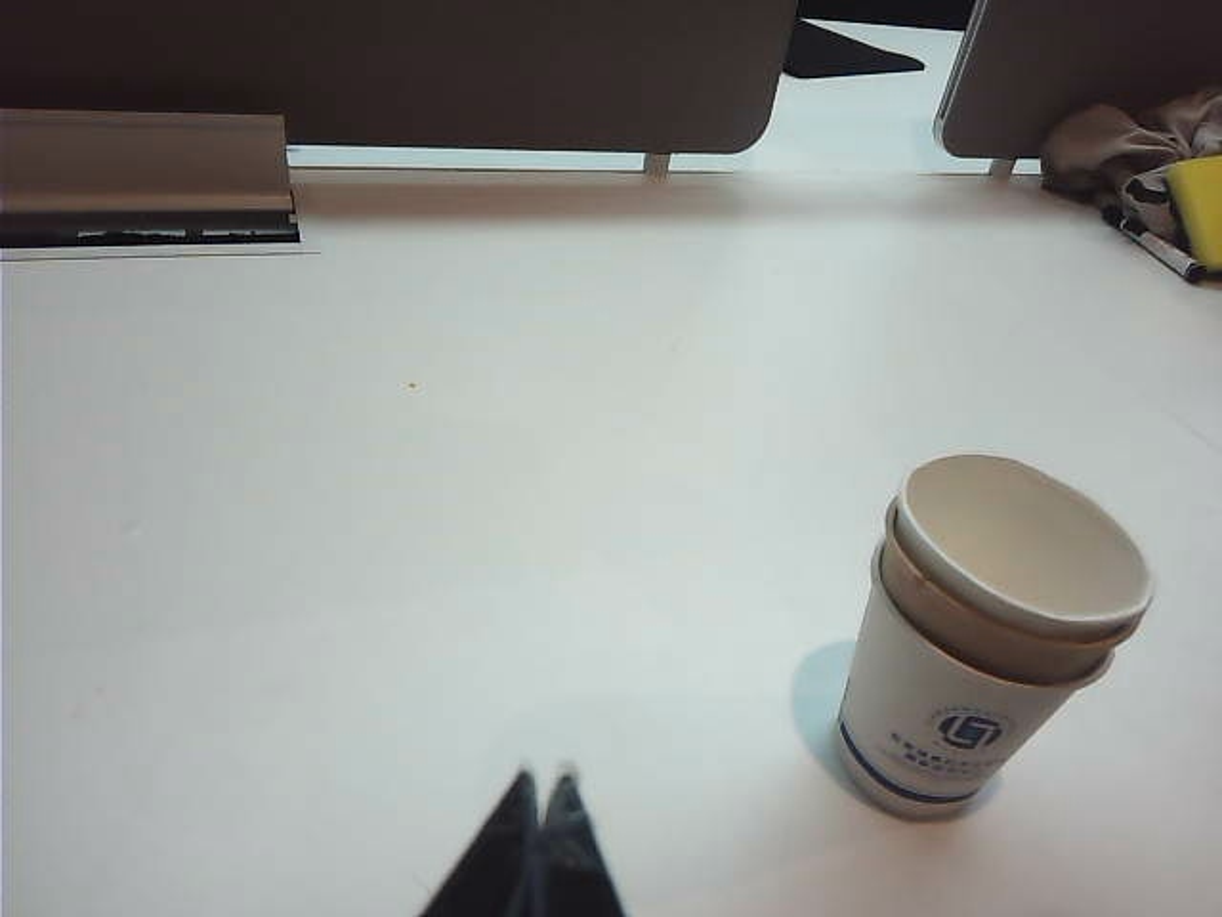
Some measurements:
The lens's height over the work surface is 27.1cm.
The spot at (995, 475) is 11.1cm above the work surface.
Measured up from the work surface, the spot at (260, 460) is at 0.0cm.
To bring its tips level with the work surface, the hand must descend 18.3cm.
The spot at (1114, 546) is 11.2cm above the work surface.
